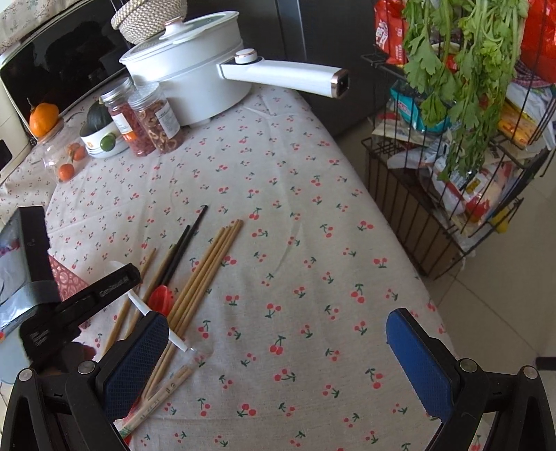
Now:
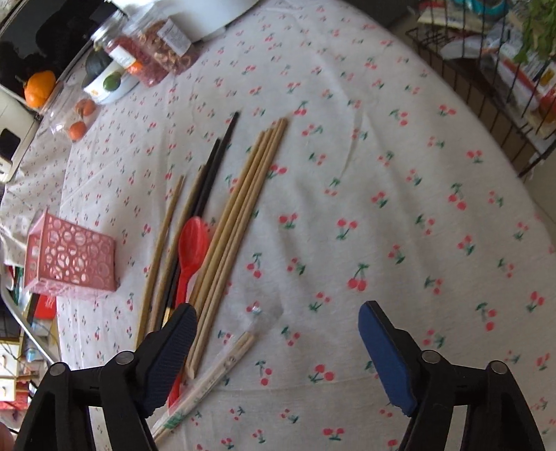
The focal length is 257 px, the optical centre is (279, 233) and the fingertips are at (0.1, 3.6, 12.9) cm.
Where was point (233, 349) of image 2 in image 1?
[174, 378]
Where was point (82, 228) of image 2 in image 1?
[66, 269]
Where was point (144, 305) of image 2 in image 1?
[110, 344]
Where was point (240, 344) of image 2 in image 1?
[179, 374]
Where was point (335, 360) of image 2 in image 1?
[257, 401]
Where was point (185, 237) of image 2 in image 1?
[153, 298]
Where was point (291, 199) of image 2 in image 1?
[236, 284]
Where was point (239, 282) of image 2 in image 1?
[191, 340]
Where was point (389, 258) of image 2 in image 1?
[300, 334]
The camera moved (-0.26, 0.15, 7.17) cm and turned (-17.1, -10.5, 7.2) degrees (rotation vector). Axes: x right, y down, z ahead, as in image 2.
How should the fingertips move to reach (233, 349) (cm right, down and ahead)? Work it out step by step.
Match in image 1: (174, 378)
Lens distortion: too large to triangulate
Depth by eye ≈ 17.5 cm
Right of the camera ≈ -3.4 cm
Down from the camera ≈ 8.7 cm
From the fingertips = (right, down, depth) - fingertips = (-3.4, 8.7, 17.5) - (0.1, 3.6, 12.9) = (-3.5, 5.1, 4.6) cm
Between the fingers? no
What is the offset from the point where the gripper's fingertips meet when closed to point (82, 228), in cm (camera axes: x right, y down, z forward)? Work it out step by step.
Match in image 1: (66, 269)
Lens distortion: too large to triangulate
Depth by eye ≈ 22.0 cm
Right of the camera ≈ -21.5 cm
Down from the camera ≈ -0.6 cm
From the fingertips = (right, down, depth) - fingertips = (-21.5, -0.6, 22.0) - (0.1, 3.6, 12.9) = (-21.6, -4.2, 9.1) cm
Between the fingers? no
